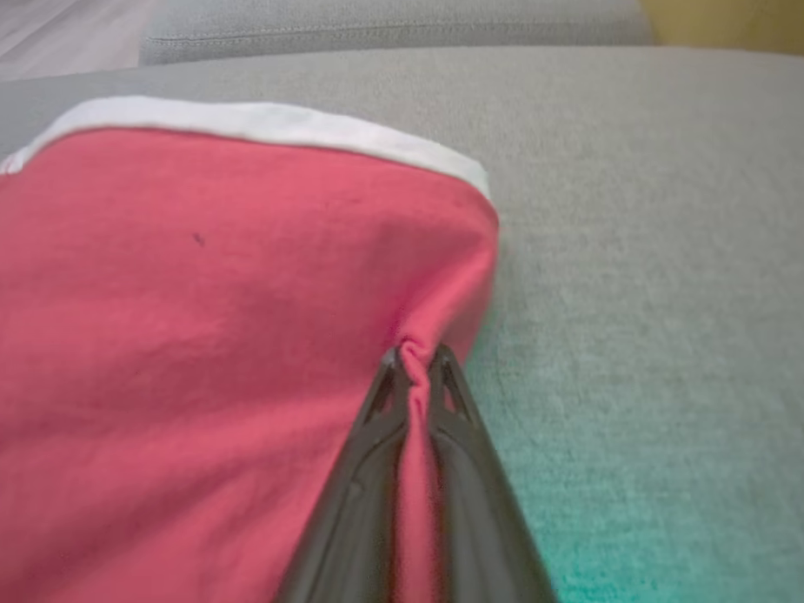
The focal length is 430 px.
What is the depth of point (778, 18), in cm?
35.7
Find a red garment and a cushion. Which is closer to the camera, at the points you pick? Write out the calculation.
Red garment: at (120, 356), depth ≈ 8.4 cm
Cushion: at (228, 16), depth ≈ 41.6 cm
Depths: 8.4 < 41.6
Closer: red garment
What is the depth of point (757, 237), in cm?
15.2
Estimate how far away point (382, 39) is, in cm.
41.4
